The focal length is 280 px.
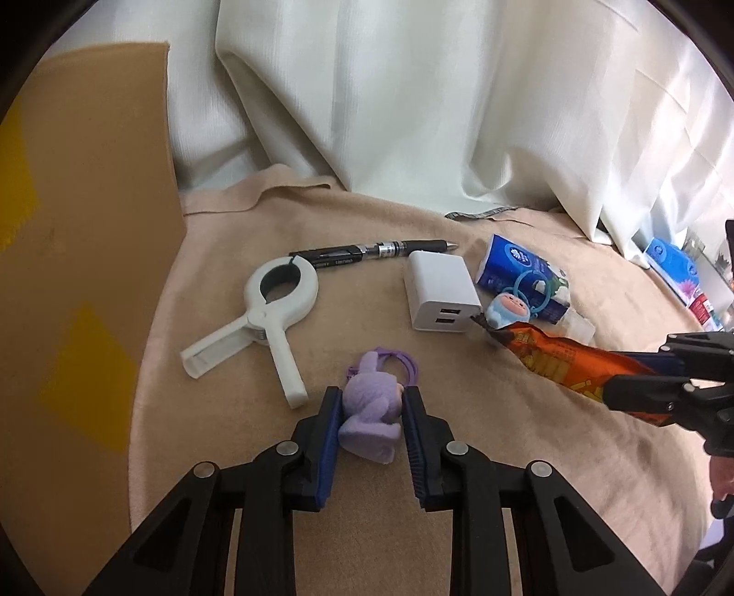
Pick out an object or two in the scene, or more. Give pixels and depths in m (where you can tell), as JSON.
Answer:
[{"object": "beige blanket", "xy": [413, 504]}, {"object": "purple plush keychain", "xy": [372, 413], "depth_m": 0.104}]

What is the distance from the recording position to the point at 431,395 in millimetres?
138

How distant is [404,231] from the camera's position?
22.3 centimetres

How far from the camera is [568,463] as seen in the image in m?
0.12

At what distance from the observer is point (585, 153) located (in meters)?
0.18

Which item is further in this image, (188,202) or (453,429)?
(188,202)

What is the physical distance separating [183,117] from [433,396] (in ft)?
0.95

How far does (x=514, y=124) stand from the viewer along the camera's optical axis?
0.649 feet

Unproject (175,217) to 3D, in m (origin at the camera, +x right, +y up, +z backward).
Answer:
(-0.149, 0.076, -0.167)

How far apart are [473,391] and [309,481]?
105 millimetres

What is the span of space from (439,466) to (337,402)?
0.05 metres

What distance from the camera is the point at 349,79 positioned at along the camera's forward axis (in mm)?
163

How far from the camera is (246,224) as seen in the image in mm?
210

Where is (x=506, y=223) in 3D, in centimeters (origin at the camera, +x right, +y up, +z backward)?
(14.7, 10.1, -26.7)

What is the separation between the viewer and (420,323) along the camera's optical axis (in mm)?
160

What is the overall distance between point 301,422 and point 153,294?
0.449 ft

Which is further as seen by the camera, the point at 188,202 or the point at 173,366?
the point at 188,202

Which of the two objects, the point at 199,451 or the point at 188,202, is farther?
the point at 188,202
